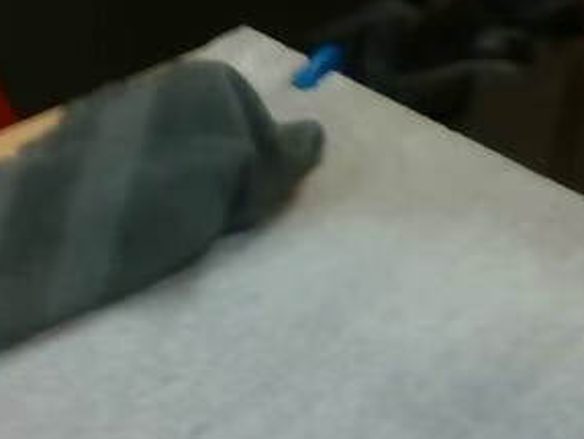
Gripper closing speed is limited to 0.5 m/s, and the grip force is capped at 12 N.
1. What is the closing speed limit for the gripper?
The gripper's closing speed is limited to 0.5 m/s.
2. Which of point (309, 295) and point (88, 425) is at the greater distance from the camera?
It would be point (309, 295).
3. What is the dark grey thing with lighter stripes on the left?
It looks like striped fabric.
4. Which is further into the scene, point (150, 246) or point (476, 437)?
Point (150, 246) sits farther back.
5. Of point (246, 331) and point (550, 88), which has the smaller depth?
point (246, 331)
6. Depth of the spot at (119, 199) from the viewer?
60.1 cm or so.
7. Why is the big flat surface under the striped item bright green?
It isn't green; it's whitish.
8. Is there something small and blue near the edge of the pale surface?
Yes, there is.
